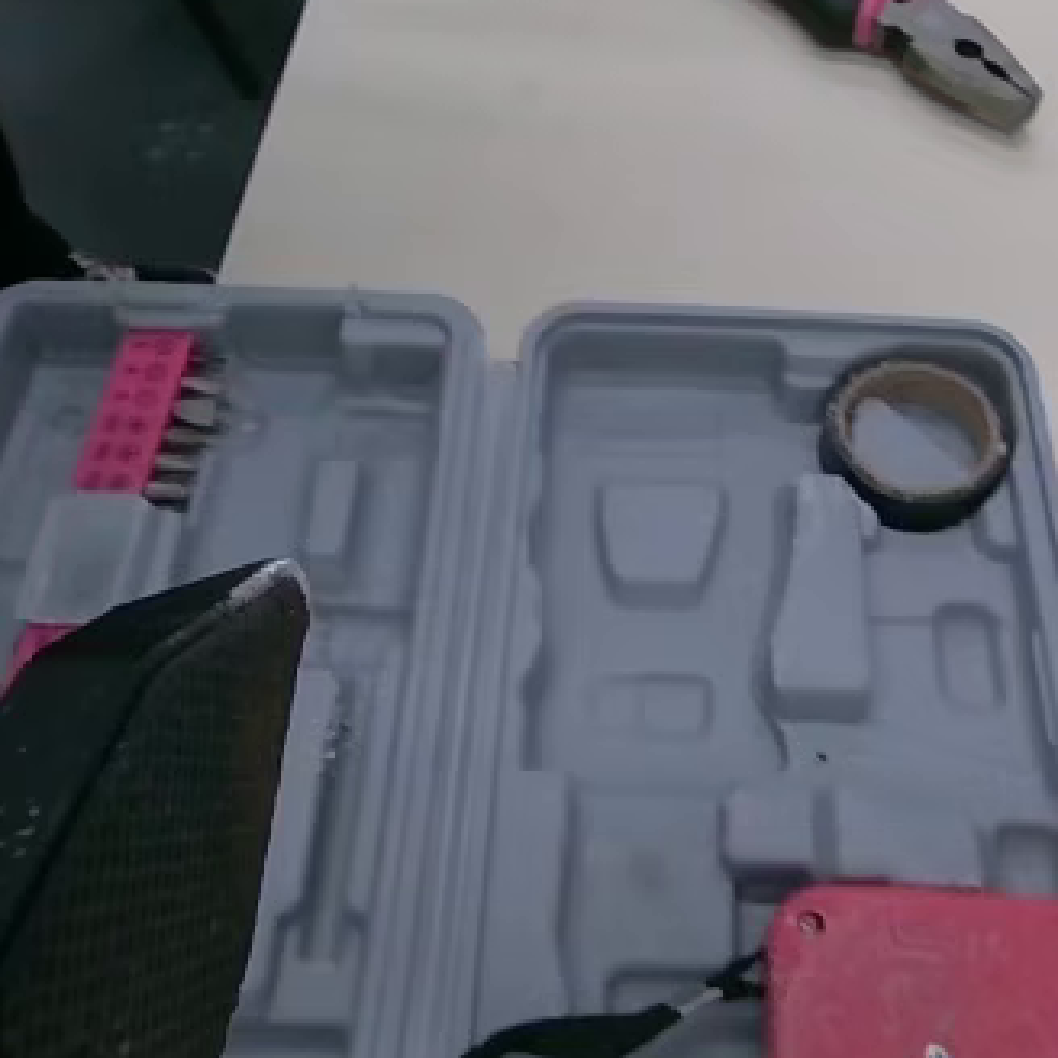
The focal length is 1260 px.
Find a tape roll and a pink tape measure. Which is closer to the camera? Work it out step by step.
Tape roll: at (891, 382), depth: about 29.0 cm
Pink tape measure: at (937, 1030), depth: about 20.8 cm
Depths: 20.8 < 29.0
Closer: pink tape measure
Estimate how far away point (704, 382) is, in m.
0.300
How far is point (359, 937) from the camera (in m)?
0.219
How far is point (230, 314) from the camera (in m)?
0.289
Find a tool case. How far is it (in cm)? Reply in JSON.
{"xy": [569, 753], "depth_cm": 25.0}
